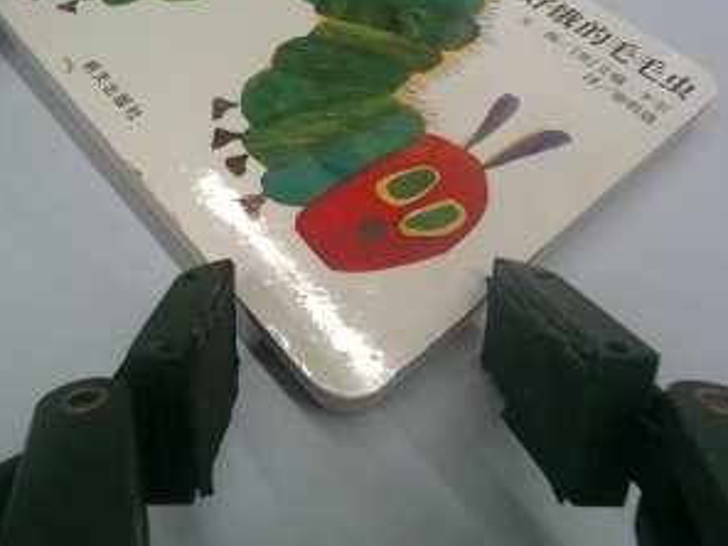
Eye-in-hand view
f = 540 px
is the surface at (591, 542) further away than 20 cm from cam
No
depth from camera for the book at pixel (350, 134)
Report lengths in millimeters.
Depth: 119 mm.
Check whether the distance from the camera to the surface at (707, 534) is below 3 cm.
No
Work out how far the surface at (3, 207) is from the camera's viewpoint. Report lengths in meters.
I'd say 0.127 m.
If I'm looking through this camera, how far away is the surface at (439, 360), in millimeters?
101 mm, roughly.
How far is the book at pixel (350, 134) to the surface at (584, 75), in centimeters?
Looks like 6.3 cm.
